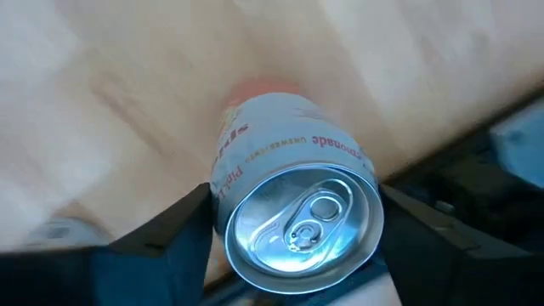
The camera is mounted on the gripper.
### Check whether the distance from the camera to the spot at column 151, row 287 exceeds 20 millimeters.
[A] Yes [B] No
[A] Yes

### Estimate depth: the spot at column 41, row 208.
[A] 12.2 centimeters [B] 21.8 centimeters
[B] 21.8 centimeters

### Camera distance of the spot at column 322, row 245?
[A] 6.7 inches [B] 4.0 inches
[B] 4.0 inches

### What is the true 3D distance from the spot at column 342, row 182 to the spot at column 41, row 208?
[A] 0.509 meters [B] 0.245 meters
[B] 0.245 meters

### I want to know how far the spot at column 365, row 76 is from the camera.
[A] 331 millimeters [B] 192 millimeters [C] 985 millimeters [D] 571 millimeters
[B] 192 millimeters

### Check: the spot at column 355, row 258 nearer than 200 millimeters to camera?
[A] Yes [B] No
[A] Yes

